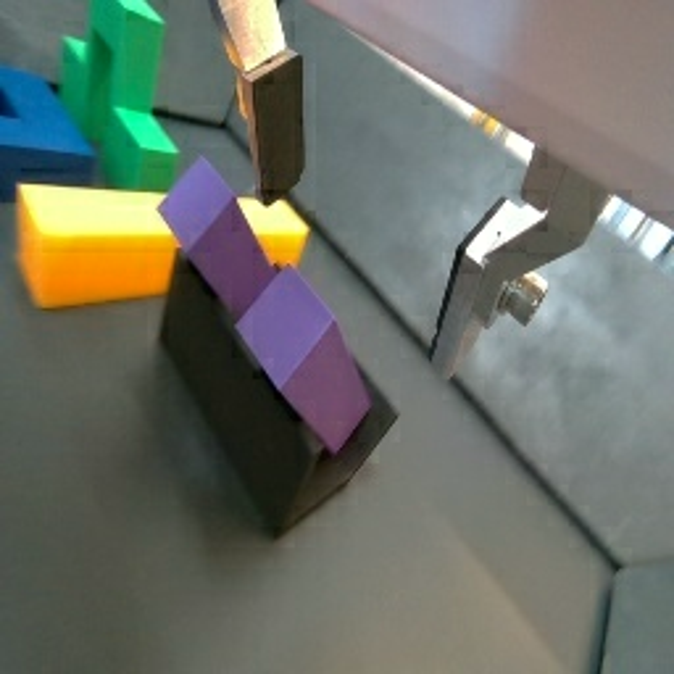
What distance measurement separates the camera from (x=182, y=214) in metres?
0.19

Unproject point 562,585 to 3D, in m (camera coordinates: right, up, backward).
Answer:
(0.157, -0.124, -0.275)

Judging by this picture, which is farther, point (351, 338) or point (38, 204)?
point (351, 338)

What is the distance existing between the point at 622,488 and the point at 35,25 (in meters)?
0.59

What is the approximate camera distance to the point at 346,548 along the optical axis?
0.22 m

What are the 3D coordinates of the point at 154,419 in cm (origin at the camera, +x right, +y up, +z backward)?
(-9.1, -3.1, -21.3)

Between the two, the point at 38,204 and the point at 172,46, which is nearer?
the point at 38,204

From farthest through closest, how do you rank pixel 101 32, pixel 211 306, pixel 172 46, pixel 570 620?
pixel 172 46 > pixel 101 32 > pixel 570 620 > pixel 211 306

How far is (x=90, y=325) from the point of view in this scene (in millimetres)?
234

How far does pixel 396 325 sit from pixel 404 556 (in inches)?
8.16

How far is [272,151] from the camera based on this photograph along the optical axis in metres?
0.15

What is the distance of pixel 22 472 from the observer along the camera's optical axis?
6.59 inches

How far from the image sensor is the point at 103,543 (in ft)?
0.54

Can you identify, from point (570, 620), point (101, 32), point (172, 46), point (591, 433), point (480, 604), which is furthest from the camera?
point (172, 46)

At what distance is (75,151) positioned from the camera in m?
0.28

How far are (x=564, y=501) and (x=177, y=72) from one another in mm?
521

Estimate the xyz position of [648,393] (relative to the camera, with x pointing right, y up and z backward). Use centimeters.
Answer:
(27.2, -3.4, -34.7)

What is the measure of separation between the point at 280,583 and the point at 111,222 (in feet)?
0.58

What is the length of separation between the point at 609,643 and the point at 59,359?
334 millimetres

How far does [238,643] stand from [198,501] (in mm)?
53

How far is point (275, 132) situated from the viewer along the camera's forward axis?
0.484ft

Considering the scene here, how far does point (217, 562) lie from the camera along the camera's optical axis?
0.18 metres

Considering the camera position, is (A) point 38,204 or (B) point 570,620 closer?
(A) point 38,204
